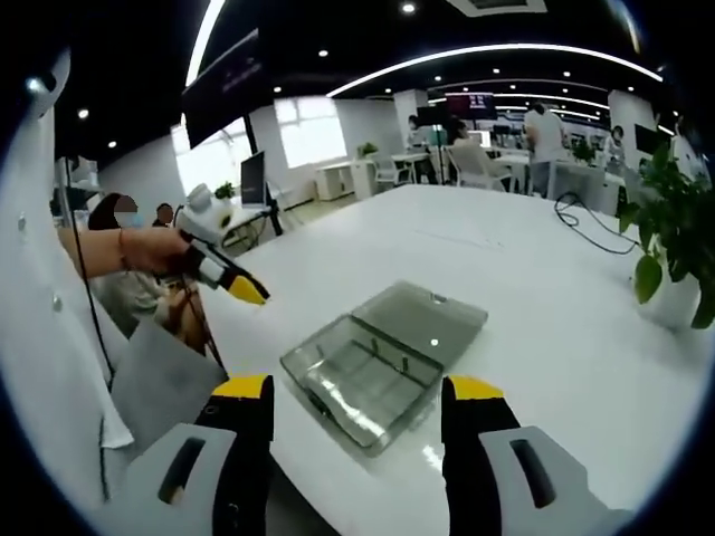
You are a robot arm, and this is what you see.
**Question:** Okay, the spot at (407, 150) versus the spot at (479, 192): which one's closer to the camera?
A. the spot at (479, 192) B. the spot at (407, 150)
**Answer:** A

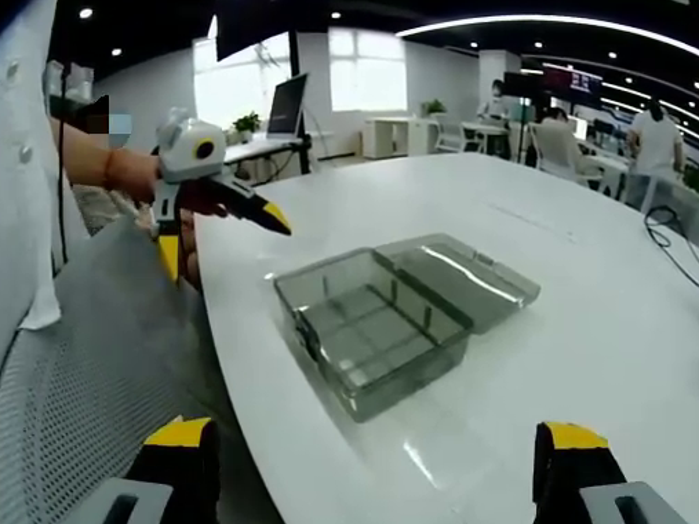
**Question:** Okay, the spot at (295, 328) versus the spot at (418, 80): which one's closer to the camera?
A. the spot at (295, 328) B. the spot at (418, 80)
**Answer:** A

